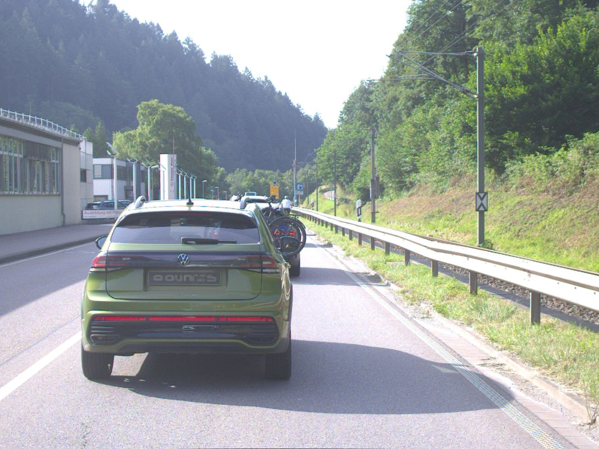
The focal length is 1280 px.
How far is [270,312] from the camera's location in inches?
384

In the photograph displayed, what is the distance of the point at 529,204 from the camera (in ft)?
202

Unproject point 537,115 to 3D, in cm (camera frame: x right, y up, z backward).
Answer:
(1353, 615, -7308)

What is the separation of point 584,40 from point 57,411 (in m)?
68.0

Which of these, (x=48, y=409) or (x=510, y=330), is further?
(x=510, y=330)

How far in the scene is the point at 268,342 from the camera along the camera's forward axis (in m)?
9.51

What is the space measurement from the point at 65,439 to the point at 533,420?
10.6 ft

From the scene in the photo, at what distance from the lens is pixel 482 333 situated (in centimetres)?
1410

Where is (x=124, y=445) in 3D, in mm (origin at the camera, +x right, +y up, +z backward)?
(-1098, -1382, -8041)

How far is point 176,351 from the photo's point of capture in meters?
9.48

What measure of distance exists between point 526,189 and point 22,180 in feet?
104

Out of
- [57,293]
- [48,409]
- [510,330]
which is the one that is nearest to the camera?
[48,409]

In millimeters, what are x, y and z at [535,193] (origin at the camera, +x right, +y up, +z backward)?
(12244, 1615, -66767)

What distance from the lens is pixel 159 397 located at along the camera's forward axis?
9714mm

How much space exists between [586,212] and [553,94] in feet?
71.3

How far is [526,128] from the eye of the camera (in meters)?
74.0

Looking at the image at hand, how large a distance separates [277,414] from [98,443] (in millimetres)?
1563

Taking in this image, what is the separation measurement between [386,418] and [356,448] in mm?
1031

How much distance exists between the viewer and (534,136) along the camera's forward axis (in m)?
73.0

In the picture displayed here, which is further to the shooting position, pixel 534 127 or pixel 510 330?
pixel 534 127

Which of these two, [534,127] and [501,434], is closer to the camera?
[501,434]

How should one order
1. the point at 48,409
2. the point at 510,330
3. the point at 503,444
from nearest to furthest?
the point at 503,444
the point at 48,409
the point at 510,330

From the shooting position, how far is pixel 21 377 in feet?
35.7
